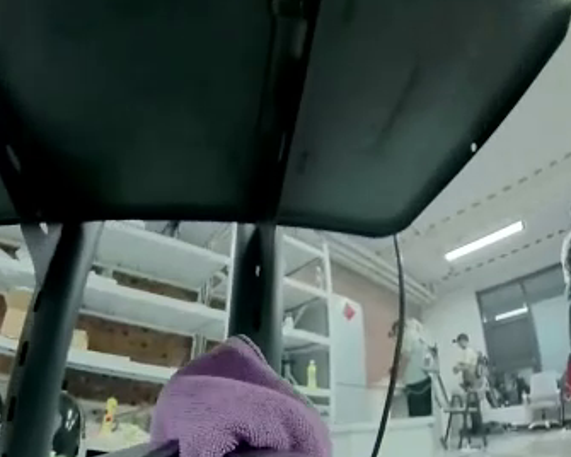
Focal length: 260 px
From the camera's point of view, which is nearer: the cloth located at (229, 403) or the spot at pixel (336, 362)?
the cloth located at (229, 403)
